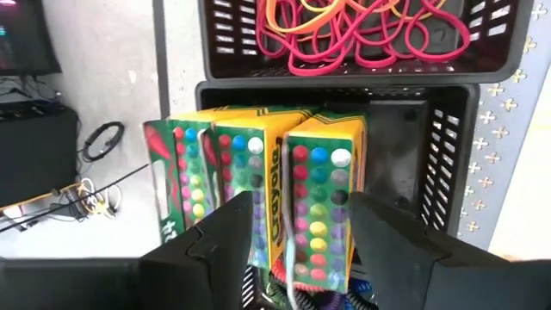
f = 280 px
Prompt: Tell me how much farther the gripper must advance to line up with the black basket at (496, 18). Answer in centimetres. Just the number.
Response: 4.0

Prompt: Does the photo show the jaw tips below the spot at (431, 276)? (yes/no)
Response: no

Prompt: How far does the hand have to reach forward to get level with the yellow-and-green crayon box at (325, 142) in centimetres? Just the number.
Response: 0.8

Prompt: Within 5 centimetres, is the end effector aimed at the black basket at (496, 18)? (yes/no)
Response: no

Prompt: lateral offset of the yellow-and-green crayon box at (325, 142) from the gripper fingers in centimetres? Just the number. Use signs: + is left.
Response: -0.9

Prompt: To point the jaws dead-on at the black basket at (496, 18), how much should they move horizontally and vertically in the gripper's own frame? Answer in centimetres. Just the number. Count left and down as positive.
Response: -8.7, -7.2

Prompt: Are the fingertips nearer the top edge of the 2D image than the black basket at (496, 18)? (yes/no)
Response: no

